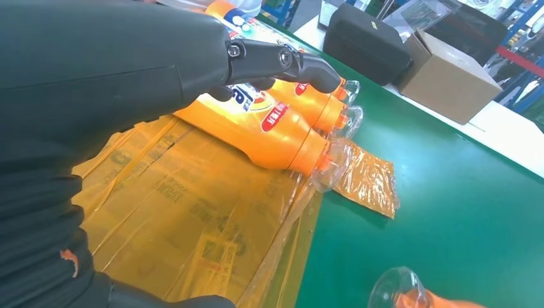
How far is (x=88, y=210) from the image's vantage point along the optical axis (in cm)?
23.3

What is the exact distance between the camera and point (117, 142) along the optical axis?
0.952ft

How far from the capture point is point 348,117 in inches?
16.10

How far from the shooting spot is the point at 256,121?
0.305 meters

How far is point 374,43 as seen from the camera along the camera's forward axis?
720 mm

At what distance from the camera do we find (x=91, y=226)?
8.84 inches
